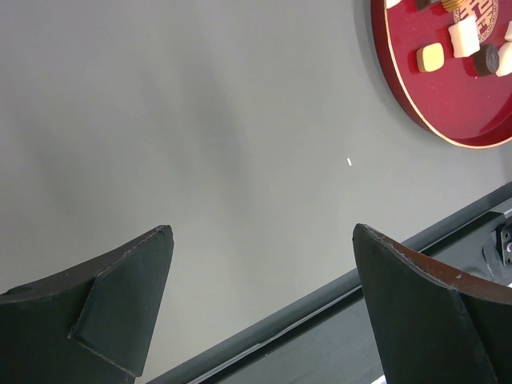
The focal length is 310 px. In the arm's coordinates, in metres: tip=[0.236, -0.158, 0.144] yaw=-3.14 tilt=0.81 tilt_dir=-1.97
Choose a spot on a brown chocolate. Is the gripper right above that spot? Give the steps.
Brown chocolate: at (486, 59)
Going straight down, the gripper lands at: (206, 195)
Gap right in the picture ≈ 0.310 m
Gap up in the picture ≈ 0.138 m
Picture right, in the arm's axes = (cos(yaw), sin(yaw)) = (cos(-3.14), sin(-3.14)) = (-1.000, -0.002)
Picture up, in the arm's axes = (-sin(yaw), cos(yaw)) = (0.002, -1.000)
Move = gap right × picture right + gap up × picture up = 0.310 × (-1.000, -0.002) + 0.138 × (0.002, -1.000) = (-0.310, -0.139) m
Goal = tip + move = (0.236, -0.158) + (-0.310, -0.139) = (-0.074, -0.297) m
Distance to move = √((-0.310)² + (-0.139)²) = 0.340 m
Lined up (within 0.02 m)? 0.340 ≥ 0.02, so no
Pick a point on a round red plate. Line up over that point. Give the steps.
Round red plate: at (465, 107)
Going straight down, the gripper lands at: (206, 195)
Gap right in the picture ≈ 0.307 m
Gap up in the picture ≈ 0.088 m
Picture right, in the arm's axes = (cos(yaw), sin(yaw)) = (cos(-3.14), sin(-3.14)) = (-1.000, -0.002)
Picture up, in the arm's axes = (-sin(yaw), cos(yaw)) = (0.002, -1.000)
Move = gap right × picture right + gap up × picture up = 0.307 × (-1.000, -0.002) + 0.088 × (0.002, -1.000) = (-0.307, -0.089) m
Goal = tip + move = (0.236, -0.158) + (-0.307, -0.089) = (-0.071, -0.247) m
Distance to move = √((-0.307)² + (-0.089)²) = 0.320 m
Lined up already (within 0.02 m)? 0.320 ≥ 0.02, so no
